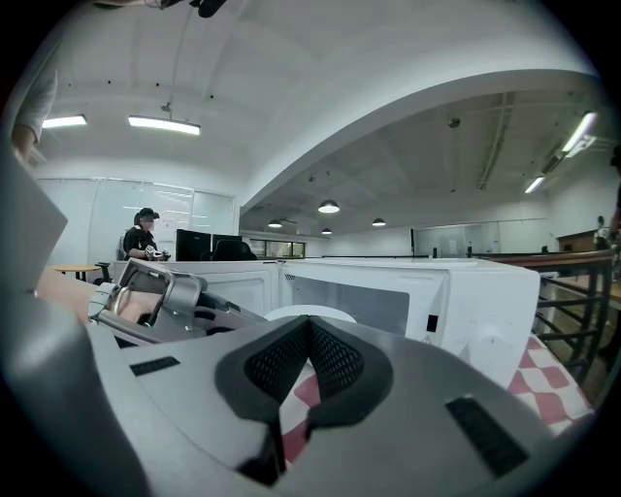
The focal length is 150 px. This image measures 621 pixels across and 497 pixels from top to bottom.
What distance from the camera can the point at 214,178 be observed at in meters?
2.786

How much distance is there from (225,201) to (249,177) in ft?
2.611

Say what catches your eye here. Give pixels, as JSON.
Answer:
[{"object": "person", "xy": [147, 234]}]

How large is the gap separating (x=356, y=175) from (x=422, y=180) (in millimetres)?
2204

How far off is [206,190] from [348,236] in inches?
216.75

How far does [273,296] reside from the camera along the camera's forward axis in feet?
1.123

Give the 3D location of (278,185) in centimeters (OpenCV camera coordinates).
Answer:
(-53.6, -100.1, 225.2)

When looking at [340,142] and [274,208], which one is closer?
[340,142]

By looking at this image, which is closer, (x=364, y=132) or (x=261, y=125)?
(x=364, y=132)

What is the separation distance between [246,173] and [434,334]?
4045 millimetres

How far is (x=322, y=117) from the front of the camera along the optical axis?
133.1 cm

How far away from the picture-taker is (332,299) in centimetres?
51.1

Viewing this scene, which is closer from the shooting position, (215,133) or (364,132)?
(364,132)

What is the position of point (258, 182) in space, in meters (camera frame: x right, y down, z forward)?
(-1.004, -1.213, 2.542)

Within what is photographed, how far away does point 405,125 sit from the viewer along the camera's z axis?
6.659 ft

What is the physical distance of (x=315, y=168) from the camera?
350.5cm

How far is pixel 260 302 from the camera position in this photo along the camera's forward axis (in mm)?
325

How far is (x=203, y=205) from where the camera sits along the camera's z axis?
2.735 m
